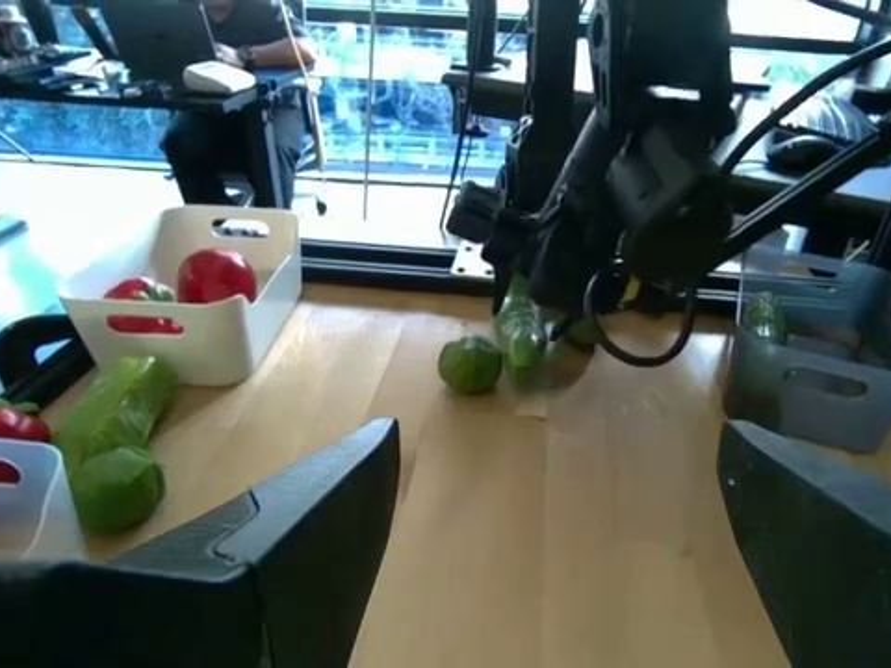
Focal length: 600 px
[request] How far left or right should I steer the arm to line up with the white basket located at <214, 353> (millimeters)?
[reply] left: 244 mm
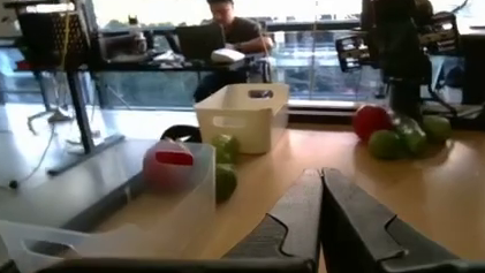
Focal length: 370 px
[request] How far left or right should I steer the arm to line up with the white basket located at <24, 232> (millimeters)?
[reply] left: 233 mm
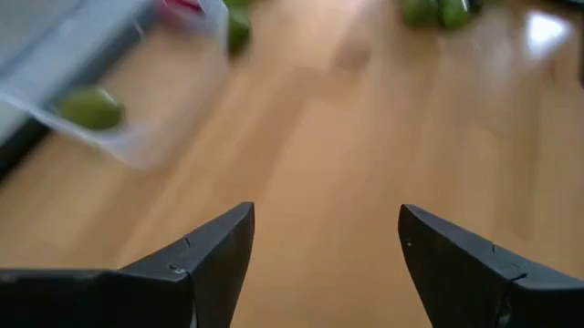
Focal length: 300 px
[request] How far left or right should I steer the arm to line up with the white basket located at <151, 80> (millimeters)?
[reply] left: 188 mm
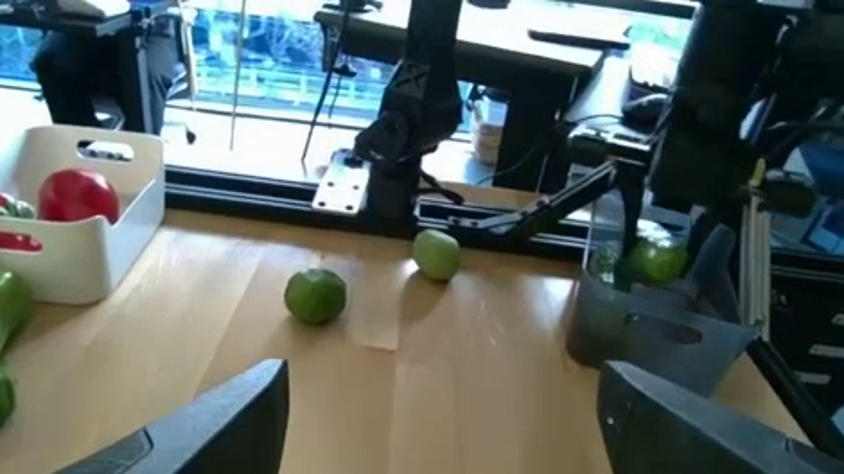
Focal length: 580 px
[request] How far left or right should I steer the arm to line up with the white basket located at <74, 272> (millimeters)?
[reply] left: 264 mm
